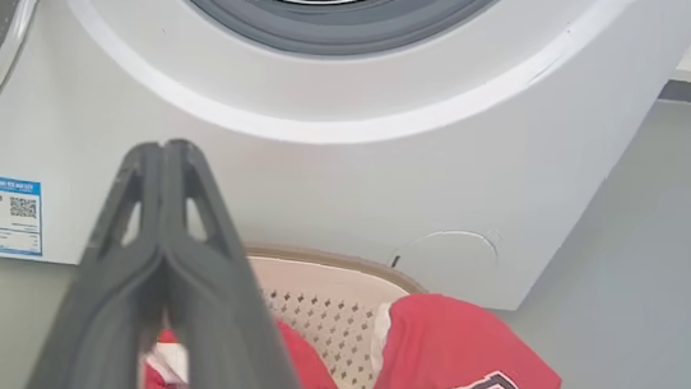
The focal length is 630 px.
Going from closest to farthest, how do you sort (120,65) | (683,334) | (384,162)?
(120,65)
(384,162)
(683,334)

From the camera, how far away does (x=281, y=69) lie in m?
0.542

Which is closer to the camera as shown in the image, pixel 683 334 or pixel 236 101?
pixel 236 101

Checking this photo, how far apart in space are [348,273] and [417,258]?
126mm

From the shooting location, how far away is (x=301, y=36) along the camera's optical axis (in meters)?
0.527

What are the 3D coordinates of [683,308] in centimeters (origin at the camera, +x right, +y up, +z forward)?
(42.3, -14.1, 93.0)

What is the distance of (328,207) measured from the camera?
0.634m

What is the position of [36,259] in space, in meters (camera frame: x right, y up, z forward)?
(-0.330, -0.075, 0.633)

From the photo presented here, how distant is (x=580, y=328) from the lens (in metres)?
0.852

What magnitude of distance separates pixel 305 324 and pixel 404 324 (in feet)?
0.468

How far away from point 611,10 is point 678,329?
0.505 m

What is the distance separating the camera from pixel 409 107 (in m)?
0.587

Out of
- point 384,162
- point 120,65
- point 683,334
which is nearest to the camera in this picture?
point 120,65

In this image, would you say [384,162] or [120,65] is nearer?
[120,65]

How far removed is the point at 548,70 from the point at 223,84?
274 mm

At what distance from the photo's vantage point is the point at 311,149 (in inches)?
22.94

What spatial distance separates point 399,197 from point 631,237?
0.523 m

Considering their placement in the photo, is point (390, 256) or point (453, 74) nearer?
point (453, 74)

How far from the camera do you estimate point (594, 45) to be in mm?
554

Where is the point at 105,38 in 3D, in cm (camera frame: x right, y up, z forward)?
(-19.7, 12.8, 48.3)

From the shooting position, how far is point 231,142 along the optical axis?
1.849 feet

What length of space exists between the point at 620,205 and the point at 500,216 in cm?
47.6

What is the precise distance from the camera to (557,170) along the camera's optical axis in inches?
25.37
